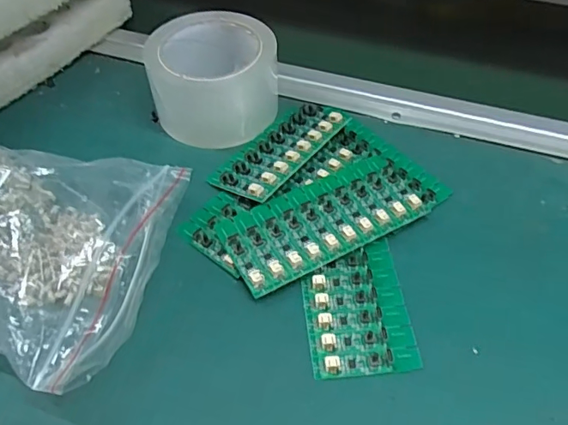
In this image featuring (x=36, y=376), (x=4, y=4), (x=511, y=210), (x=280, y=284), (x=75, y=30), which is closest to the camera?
(x=36, y=376)

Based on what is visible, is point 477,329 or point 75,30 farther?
point 75,30

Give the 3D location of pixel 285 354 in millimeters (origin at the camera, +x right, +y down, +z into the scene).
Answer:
(1, 84, 301)

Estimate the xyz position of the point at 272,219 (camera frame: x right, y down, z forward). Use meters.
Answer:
(-0.008, 0.005, 0.350)

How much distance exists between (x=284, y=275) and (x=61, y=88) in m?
0.302

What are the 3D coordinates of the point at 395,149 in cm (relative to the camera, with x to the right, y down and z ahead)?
(9.0, -5.1, 41.0)

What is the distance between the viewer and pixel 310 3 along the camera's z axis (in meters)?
0.686

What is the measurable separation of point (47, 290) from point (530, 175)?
0.362 m

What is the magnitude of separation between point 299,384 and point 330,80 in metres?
0.286

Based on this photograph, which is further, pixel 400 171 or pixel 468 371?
pixel 400 171

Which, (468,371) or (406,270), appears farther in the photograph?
(406,270)

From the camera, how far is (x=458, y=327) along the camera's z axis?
1.022ft

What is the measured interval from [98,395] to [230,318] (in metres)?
0.085

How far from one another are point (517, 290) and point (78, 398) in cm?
27.4

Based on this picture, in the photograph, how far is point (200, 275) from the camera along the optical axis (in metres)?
0.334

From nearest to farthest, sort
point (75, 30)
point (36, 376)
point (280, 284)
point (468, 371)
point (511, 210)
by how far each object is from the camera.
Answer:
1. point (36, 376)
2. point (468, 371)
3. point (280, 284)
4. point (511, 210)
5. point (75, 30)

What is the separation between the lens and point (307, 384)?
0.288m

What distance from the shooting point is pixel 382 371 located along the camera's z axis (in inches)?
11.51

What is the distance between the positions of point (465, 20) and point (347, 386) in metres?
0.546

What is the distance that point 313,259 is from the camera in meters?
0.333

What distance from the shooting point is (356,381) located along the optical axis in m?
0.290

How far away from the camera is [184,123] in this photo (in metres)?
0.411

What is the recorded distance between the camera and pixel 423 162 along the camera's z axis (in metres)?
0.408
